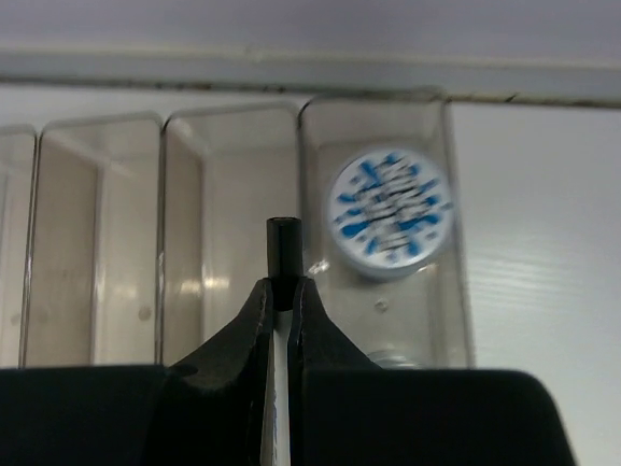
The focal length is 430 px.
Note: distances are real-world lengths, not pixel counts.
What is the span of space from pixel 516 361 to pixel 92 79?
0.366m

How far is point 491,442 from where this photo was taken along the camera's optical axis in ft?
0.100

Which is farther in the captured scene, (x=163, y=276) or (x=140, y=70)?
(x=140, y=70)

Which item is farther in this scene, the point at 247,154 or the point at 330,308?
the point at 247,154

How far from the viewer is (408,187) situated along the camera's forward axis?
0.207m

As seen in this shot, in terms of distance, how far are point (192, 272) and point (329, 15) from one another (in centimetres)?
19.3

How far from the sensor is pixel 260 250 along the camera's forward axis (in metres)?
0.283

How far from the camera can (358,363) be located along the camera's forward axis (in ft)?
0.258

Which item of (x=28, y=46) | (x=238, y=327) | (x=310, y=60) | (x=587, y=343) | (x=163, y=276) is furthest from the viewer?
(x=28, y=46)

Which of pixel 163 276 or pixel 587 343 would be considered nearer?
pixel 587 343

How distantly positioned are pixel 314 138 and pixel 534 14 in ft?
0.498

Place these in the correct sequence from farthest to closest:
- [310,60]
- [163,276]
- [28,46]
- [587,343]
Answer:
[28,46] > [310,60] > [163,276] > [587,343]

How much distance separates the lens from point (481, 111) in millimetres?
285

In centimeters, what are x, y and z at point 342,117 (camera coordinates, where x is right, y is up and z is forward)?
(2.1, 7.7, 28.5)

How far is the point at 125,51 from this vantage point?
0.335 m

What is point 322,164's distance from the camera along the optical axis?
0.945 ft

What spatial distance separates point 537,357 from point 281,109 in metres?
0.216

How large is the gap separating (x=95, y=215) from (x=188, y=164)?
0.254 feet

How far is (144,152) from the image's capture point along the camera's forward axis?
29.2cm

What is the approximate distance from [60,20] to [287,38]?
0.172 m

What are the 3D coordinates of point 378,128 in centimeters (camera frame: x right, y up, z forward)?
(4.5, 7.0, 28.5)

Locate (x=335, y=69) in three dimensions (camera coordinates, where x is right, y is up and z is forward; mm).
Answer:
(18, 119, 311)

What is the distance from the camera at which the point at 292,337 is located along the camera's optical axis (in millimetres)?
93
